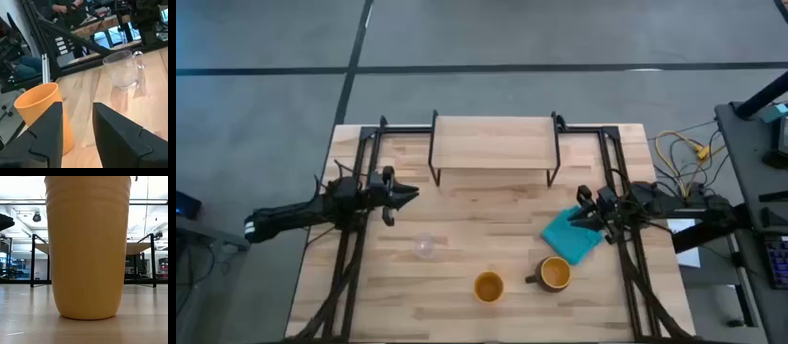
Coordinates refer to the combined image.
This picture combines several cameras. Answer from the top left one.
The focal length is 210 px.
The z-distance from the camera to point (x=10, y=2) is 150 inches.
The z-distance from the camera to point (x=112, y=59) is 24 inches.
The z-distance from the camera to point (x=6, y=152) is 2 inches.
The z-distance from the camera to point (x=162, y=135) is 14 inches.
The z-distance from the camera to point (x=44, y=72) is 31 inches.
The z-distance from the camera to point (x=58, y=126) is 3 inches.
